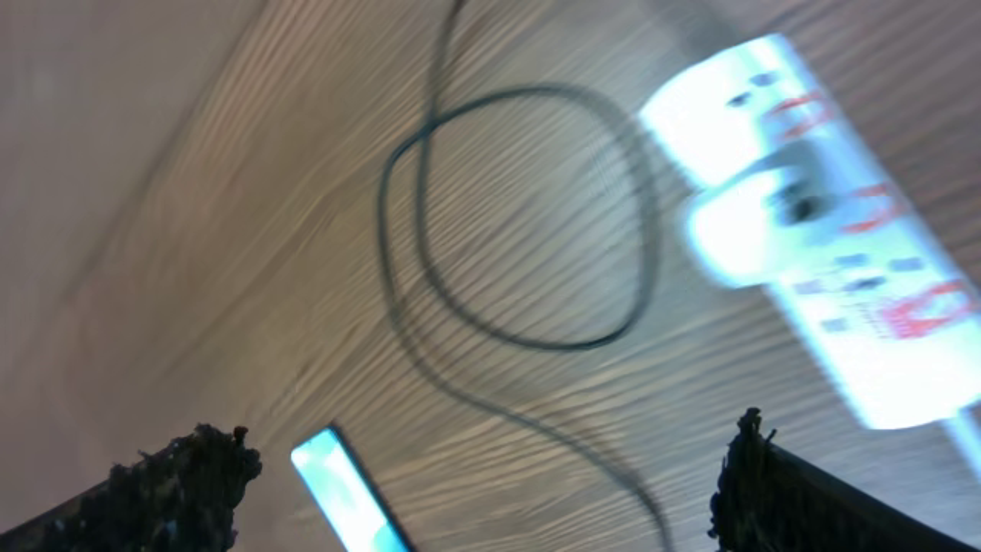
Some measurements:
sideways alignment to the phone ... Left by 12.4 cm.
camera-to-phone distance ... 45.6 cm.
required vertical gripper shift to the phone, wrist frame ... Down by 31.2 cm.
